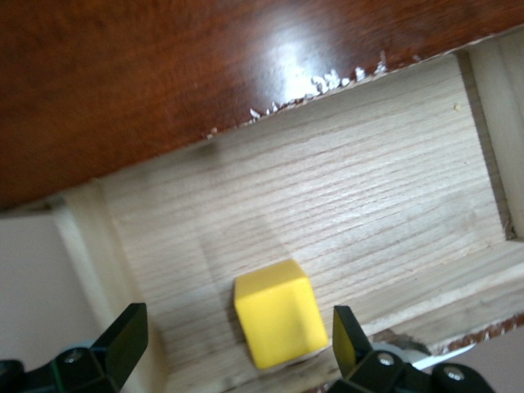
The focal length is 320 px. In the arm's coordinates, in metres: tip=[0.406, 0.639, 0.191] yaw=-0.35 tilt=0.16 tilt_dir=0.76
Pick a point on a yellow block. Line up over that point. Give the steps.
Yellow block: pixel (275, 303)
Where the gripper would land: (242, 288)
Gap right in the image ≈ 0.021 m
Gap up in the image ≈ -0.007 m
Image right, in the arm's axes = (cos(yaw), sin(yaw)) = (cos(-0.35), sin(-0.35)) = (0.939, -0.343)
Image up, in the arm's axes = (-sin(yaw), cos(yaw)) = (0.343, 0.939)
Move = gap right × image right + gap up × image up = 0.021 × (0.939, -0.343) + (-0.007) × (0.343, 0.939) = (0.017, -0.014) m
New position = tip + move = (0.406, 0.639) + (0.017, -0.014) = (0.423, 0.625) m
Length of the move = √(0.017² + (-0.014)²) = 0.022 m
Already lined up (within 0.02 m)? 0.022 ≥ 0.02, so no
